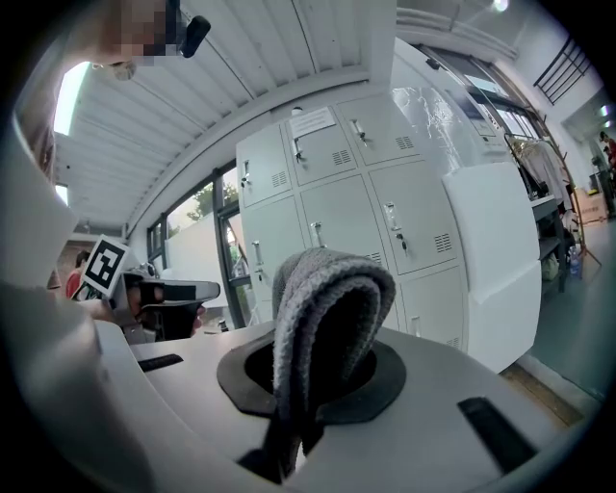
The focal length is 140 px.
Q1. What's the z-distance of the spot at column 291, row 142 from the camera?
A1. 61.8cm or so.

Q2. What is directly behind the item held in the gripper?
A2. A bank of pale metal lockers stands behind it.

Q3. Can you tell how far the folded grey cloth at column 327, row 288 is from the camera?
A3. Roughly 4.4cm.

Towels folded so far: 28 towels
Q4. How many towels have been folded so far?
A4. 28 towels

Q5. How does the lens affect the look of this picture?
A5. Wide fisheye distortion with dark corners.

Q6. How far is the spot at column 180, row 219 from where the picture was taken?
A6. 203.0cm, roughly.

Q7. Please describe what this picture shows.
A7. A fisheye view from a gripper holding a folded grey cloth, with pale lockers, windows and a white ceiling in the background.

